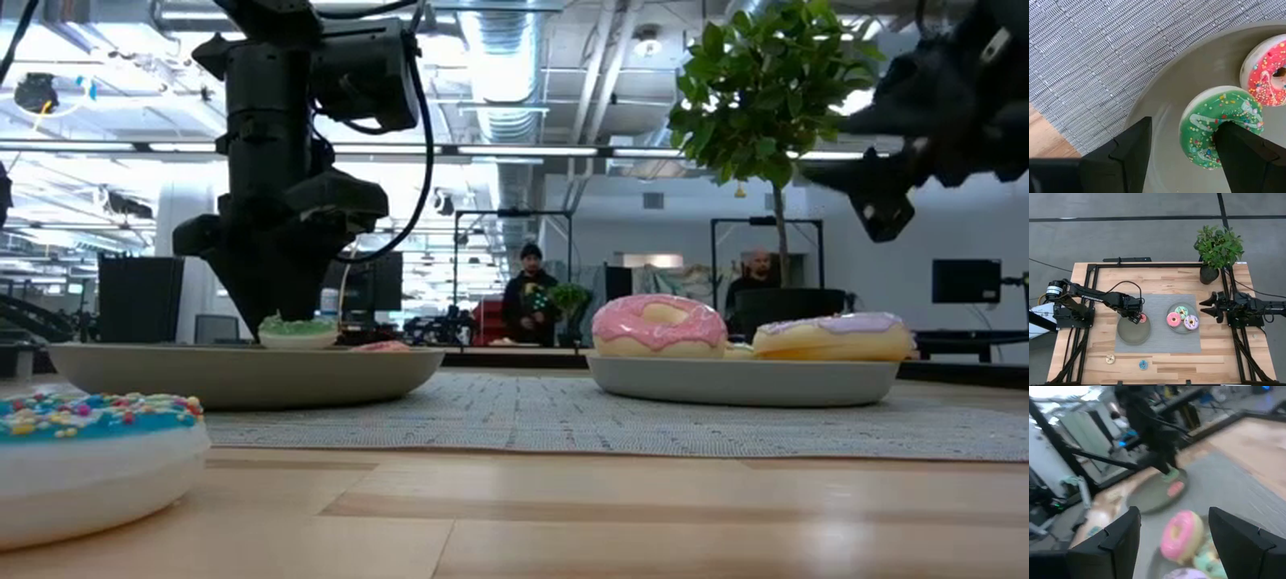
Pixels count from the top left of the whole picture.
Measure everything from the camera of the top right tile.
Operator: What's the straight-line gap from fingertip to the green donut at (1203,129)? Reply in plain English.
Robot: Straight-line range from the fingertips to the green donut at (1203,129): 1.3 centimeters.
